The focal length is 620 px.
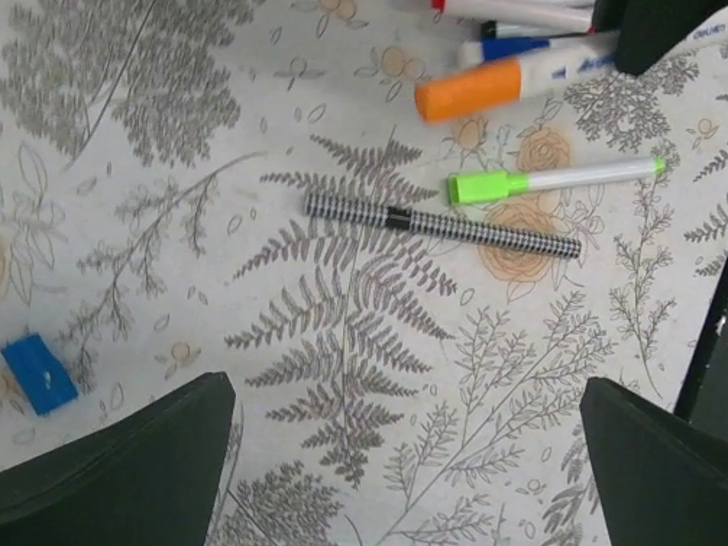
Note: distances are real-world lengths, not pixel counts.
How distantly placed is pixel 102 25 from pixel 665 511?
265 mm

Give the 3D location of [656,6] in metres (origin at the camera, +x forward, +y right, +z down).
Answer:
(0.165, 0.079, -0.072)

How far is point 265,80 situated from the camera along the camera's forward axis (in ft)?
0.894

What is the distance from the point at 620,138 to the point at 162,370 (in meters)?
0.238

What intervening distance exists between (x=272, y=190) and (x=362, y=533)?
16.2cm

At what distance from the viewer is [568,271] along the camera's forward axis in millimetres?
296

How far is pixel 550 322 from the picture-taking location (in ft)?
0.970

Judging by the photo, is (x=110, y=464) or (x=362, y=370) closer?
(x=110, y=464)

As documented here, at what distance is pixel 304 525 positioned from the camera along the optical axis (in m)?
0.282

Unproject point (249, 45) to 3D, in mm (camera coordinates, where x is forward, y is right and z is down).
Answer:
(271, -47, -95)

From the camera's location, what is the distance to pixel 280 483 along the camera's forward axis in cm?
28.0

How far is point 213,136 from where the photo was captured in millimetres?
270

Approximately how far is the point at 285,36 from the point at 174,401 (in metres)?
0.195

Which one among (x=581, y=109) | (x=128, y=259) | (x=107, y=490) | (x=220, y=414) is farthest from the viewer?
(x=581, y=109)

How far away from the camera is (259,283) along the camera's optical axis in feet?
0.902

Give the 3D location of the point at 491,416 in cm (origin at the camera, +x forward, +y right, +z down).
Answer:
(29.3, 6.2, 6.9)

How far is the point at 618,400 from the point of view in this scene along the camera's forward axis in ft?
0.394

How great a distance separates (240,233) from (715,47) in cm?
25.1

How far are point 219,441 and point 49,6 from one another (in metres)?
0.204

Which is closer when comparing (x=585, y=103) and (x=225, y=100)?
(x=225, y=100)

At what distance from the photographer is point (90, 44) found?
10.32 inches

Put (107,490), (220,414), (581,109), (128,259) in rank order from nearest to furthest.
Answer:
1. (107,490)
2. (220,414)
3. (128,259)
4. (581,109)
